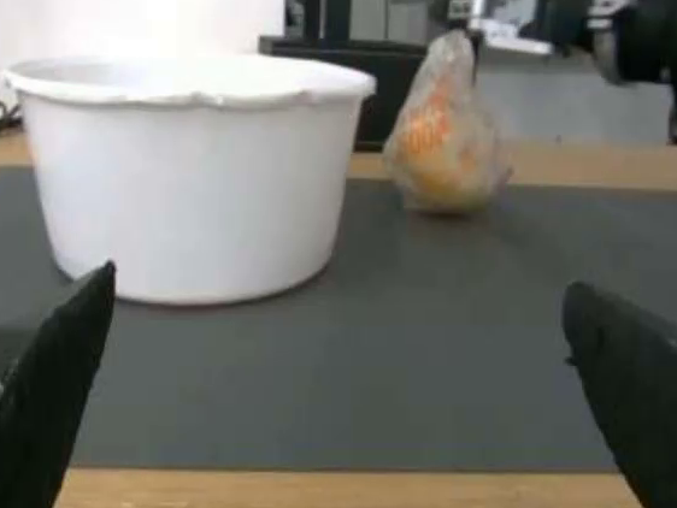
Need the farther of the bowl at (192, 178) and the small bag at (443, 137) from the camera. The small bag.
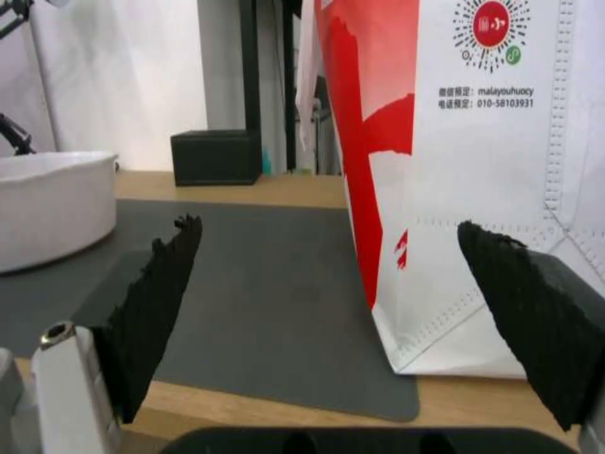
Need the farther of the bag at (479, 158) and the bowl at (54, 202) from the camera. The bowl.
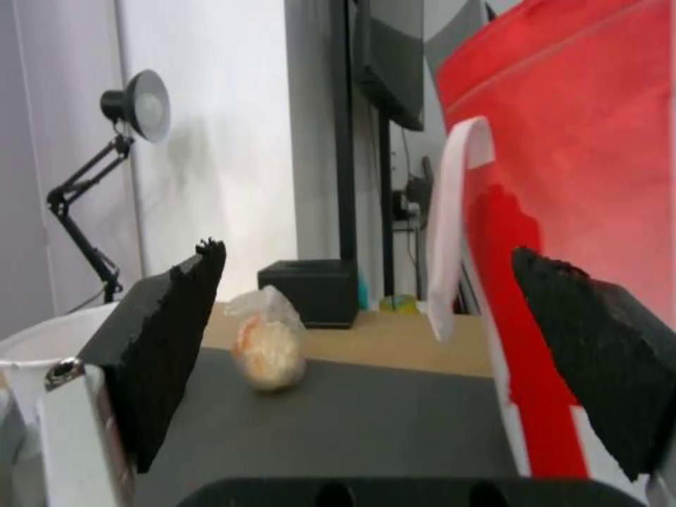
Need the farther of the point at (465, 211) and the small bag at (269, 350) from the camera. The small bag at (269, 350).
